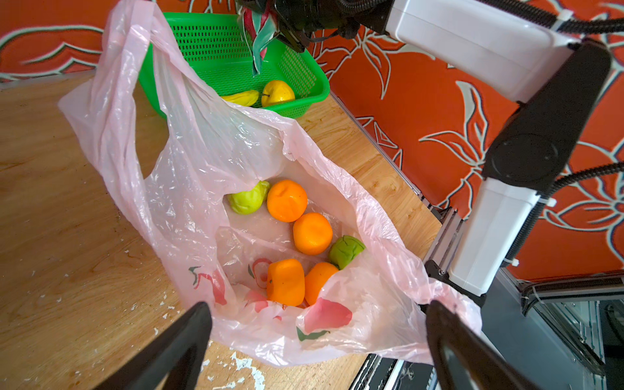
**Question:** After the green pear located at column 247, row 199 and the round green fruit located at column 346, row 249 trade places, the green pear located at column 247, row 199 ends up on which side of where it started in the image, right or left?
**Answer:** right

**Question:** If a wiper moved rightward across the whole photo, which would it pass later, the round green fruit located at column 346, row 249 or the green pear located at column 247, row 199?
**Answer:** the round green fruit

